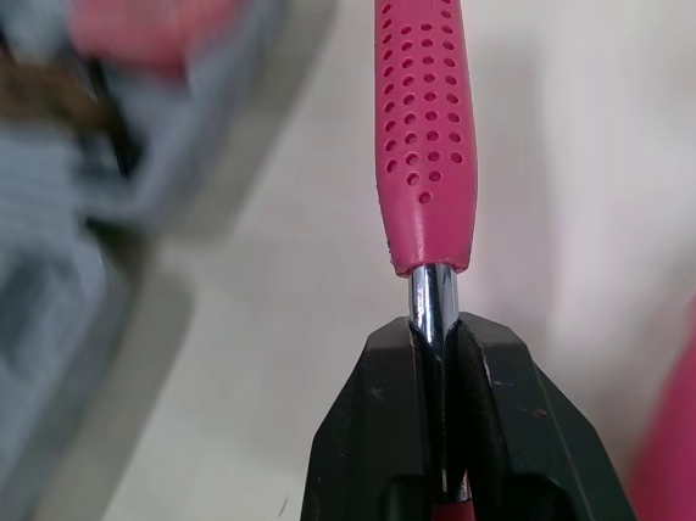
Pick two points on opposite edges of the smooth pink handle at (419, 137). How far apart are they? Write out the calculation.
Real size: about 2.2 cm
Opposite edges: (376, 137), (473, 137)
Apparent size = 473 - 376 = 97 px
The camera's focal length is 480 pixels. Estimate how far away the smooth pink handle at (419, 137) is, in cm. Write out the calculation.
Distance = focal length * real size / apparent size = 480 * 2.2 / 97 = 10.9 cm
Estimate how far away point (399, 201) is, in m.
0.100
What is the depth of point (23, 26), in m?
0.164
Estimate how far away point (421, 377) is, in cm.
7.1
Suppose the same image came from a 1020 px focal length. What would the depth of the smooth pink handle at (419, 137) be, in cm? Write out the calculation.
Distance = focal length * real size / apparent size = 1020 * 2.2 / 97 = 23.1 cm
